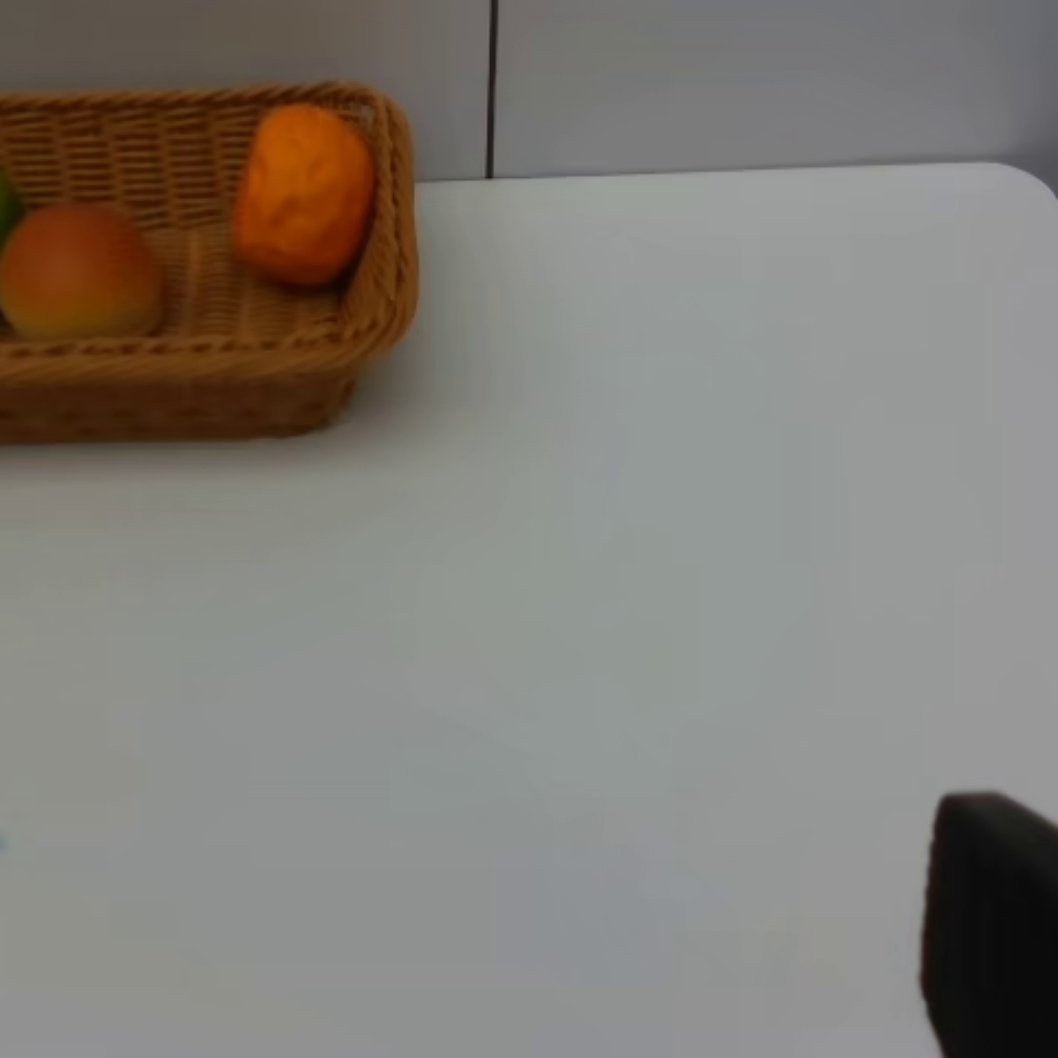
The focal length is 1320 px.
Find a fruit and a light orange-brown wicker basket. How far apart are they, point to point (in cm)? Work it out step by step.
Fruit: at (309, 177), depth ≈ 54.5 cm
Light orange-brown wicker basket: at (250, 358), depth ≈ 48.2 cm
Difference across the image ≈ 8.4 cm
Depth difference = 54.5 - 48.2 = 6.3 cm
Straight-line distance = √(difference across the image² + depth difference²) = √(8.4² + 6.3²) = 10.5 cm
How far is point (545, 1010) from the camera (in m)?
0.380
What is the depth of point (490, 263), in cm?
62.7
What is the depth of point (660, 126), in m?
0.647
